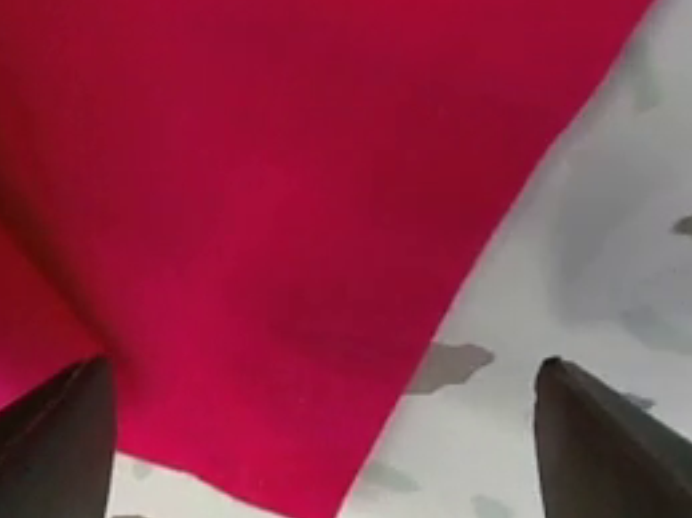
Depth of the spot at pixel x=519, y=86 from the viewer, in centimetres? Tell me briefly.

The spot at pixel x=519, y=86 lies at roughly 13.3 centimetres from the camera.

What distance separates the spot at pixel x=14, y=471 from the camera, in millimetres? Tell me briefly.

The spot at pixel x=14, y=471 is at a depth of 100 millimetres.

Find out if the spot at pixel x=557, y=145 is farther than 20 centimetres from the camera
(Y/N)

N

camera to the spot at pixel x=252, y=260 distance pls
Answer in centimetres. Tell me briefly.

The distance between the lens and the spot at pixel x=252, y=260 is 15.9 centimetres.

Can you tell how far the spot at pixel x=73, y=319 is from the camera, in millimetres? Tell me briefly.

From the lens, the spot at pixel x=73, y=319 is about 171 millimetres away.

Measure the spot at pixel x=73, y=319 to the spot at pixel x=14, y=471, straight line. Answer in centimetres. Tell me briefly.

Going straight from the spot at pixel x=73, y=319 to the spot at pixel x=14, y=471 covers 7.3 centimetres.

